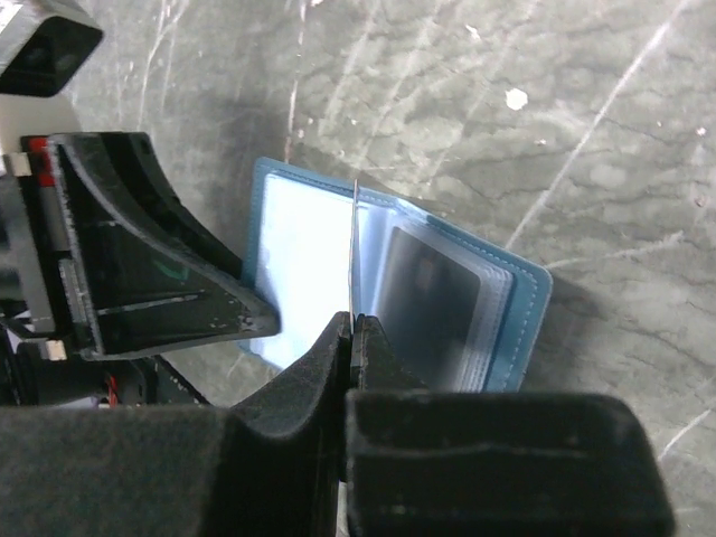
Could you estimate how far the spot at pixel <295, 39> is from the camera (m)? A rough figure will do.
approximately 0.23 m

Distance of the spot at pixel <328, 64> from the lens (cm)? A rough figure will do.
approximately 22 cm

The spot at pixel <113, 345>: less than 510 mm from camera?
yep

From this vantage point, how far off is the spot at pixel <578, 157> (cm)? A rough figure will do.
approximately 15 cm

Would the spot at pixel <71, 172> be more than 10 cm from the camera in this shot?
yep

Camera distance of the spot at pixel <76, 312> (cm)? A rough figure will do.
approximately 22 cm

